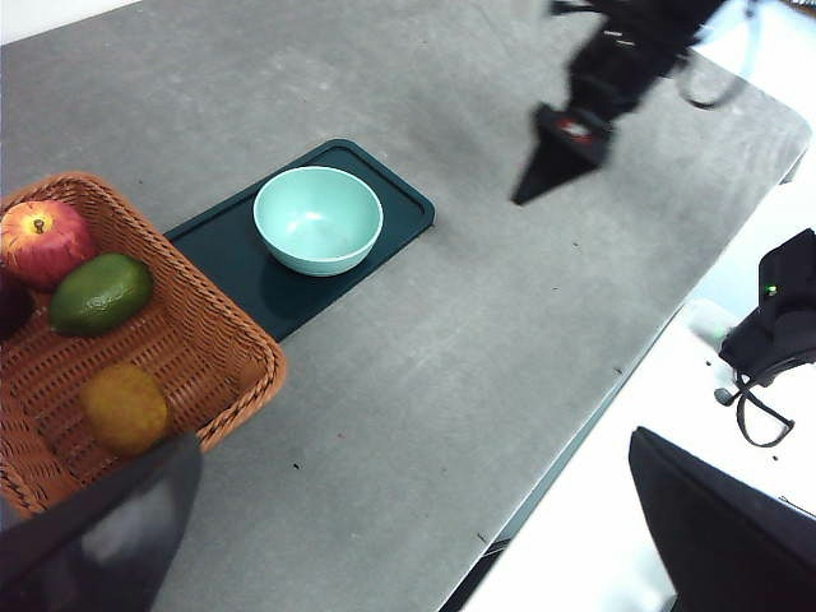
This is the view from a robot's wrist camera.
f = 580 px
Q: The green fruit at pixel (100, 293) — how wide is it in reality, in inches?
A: 2.1 in
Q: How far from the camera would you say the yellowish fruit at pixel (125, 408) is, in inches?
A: 16.4 in
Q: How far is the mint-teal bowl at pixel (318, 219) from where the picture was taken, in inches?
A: 23.8 in
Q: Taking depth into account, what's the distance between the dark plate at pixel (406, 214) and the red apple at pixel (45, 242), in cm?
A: 33.7 cm
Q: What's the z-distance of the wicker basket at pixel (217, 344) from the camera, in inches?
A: 19.0 in
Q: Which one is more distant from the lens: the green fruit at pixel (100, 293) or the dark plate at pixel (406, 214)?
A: The dark plate
